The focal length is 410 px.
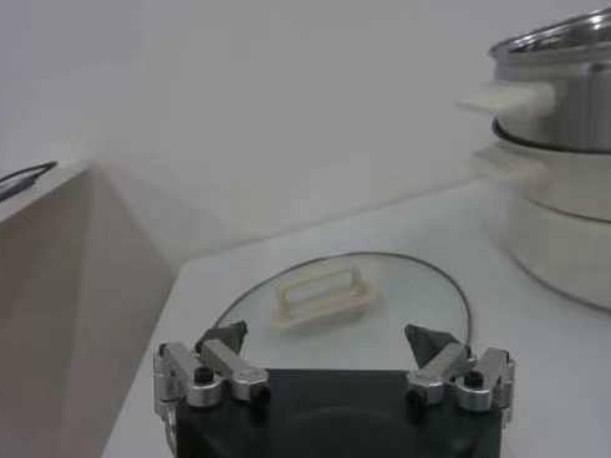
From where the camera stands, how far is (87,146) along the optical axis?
0.606 meters

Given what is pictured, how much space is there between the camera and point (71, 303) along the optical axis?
0.704m

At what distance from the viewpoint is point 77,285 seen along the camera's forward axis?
0.693 meters

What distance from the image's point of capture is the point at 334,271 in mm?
407

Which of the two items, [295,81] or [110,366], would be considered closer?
[295,81]

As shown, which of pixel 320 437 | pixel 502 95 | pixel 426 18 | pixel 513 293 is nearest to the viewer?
pixel 320 437

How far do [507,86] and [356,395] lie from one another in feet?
0.935

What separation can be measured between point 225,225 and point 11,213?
30.1 centimetres

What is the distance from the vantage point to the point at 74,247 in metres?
0.666

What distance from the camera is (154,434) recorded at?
363 mm

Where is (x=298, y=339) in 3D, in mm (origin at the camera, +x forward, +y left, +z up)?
(425, 8, -114)

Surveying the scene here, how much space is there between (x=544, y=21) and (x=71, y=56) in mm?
661

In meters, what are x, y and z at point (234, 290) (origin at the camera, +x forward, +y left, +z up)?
(0.555, 0.096, -0.083)

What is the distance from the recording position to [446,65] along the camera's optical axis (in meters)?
0.589

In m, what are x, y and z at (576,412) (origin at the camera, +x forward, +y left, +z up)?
(0.277, -0.188, -0.127)

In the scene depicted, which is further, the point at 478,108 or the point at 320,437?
the point at 478,108

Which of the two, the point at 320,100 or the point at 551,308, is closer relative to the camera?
the point at 551,308

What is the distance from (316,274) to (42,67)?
1.576ft

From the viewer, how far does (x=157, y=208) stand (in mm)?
650

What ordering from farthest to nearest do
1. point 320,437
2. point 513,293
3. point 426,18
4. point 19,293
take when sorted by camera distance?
point 19,293
point 426,18
point 513,293
point 320,437

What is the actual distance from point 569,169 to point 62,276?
725mm

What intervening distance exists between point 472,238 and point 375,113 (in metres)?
0.236

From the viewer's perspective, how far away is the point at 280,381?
6.28 inches
